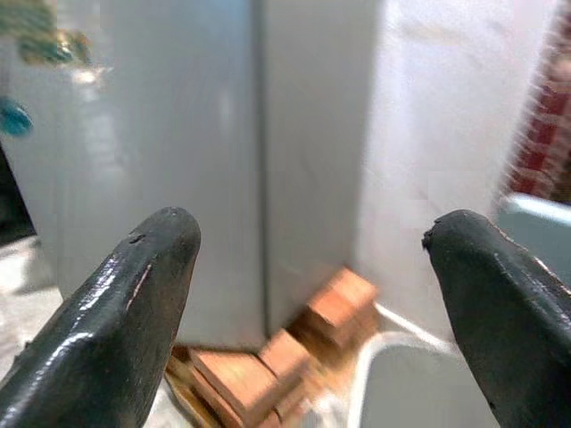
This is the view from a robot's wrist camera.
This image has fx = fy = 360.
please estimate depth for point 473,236 It's about 8.2 centimeters away.
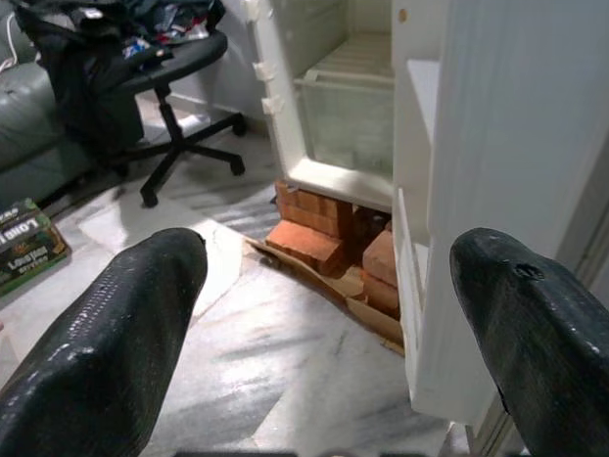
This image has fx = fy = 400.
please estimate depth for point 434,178 It's about 28.6 centimeters away.
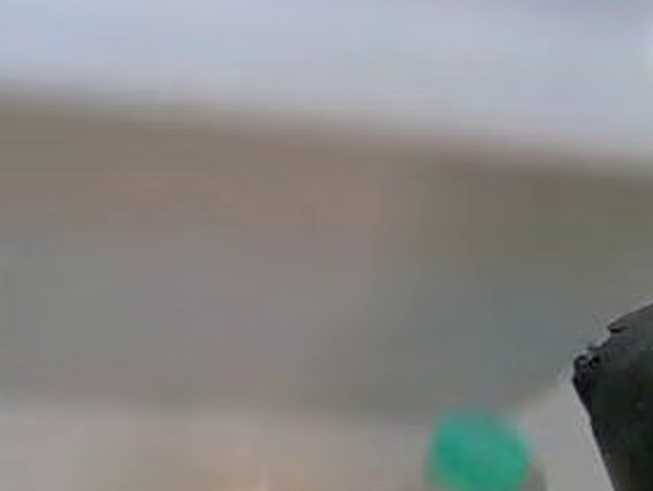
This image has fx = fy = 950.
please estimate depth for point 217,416 It's about 28.1 centimeters away.
